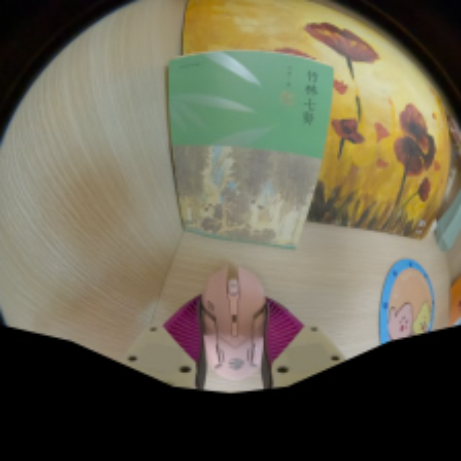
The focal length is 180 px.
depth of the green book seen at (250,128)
It's 0.155 meters away.
